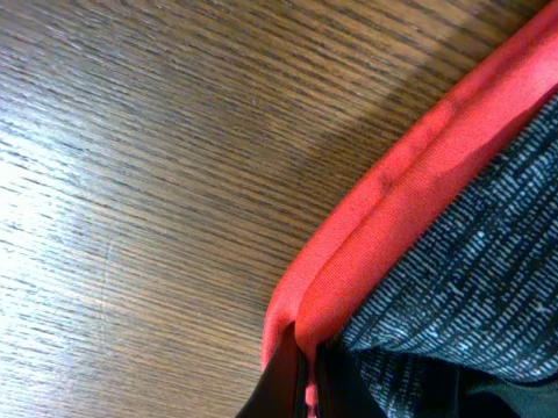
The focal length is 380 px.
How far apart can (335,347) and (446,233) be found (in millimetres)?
33

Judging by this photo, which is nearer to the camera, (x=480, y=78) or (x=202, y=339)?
(x=480, y=78)

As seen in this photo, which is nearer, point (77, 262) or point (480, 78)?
point (480, 78)

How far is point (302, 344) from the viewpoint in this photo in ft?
0.262

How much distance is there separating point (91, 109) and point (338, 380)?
7.0 centimetres

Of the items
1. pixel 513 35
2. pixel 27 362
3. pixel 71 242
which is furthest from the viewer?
pixel 27 362

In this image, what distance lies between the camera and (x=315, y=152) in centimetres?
7.8

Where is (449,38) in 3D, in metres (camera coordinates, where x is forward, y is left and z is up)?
(0.065, -0.031, 0.031)

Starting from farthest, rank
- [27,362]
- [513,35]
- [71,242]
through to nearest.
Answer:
1. [27,362]
2. [71,242]
3. [513,35]

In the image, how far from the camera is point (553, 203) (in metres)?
0.070

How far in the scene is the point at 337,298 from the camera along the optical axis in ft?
0.265

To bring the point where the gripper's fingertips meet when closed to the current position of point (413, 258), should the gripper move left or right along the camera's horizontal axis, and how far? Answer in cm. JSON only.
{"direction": "right", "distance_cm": 2.0}

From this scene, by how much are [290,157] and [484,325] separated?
0.184ft

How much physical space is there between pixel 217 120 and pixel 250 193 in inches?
0.66

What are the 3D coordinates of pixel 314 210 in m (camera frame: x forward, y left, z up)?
(0.084, -0.008, 0.000)

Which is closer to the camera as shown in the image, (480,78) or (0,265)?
(480,78)

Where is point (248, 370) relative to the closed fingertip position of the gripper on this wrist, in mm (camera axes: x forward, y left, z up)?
(14, 17, -13)

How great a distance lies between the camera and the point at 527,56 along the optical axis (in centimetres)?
6.0

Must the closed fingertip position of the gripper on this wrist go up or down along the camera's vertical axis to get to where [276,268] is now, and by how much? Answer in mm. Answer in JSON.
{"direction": "up", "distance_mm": 19}

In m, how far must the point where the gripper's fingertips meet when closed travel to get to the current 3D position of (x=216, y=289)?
0.028

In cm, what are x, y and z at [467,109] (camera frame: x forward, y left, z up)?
(6.5, -3.4, 1.8)

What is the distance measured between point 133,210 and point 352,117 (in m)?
0.053

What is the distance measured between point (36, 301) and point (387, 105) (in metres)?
0.099

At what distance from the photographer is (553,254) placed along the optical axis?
0.074 metres

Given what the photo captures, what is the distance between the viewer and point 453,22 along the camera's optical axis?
0.210ft

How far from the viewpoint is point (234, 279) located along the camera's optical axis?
0.094 metres

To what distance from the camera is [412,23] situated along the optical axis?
2.56 inches
